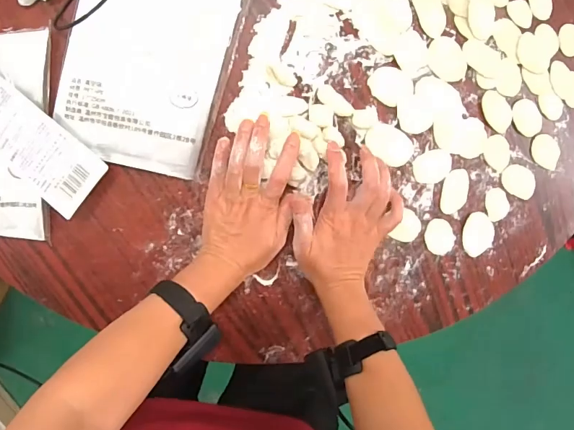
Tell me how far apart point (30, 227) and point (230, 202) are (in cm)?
24.8

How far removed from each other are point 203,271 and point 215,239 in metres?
0.04

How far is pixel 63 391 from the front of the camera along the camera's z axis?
11.50 inches

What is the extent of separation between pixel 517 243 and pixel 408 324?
191mm

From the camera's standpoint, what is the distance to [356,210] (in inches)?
18.54

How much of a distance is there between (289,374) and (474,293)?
12.12 inches

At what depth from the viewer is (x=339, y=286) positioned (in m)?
0.47

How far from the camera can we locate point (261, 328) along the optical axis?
0.55 metres

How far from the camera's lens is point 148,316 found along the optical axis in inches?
14.77

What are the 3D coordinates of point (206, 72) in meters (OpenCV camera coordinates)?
(-0.081, -0.152, 0.446)

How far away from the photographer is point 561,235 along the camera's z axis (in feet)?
1.84

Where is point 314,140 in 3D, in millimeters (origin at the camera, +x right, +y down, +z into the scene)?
(30, -83, 487)

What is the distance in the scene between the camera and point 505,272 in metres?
0.56

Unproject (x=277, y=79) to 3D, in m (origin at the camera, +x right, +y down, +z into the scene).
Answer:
(-0.008, -0.150, 0.473)

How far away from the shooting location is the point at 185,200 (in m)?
0.50

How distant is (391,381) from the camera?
1.314 ft

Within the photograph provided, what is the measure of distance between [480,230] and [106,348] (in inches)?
18.15
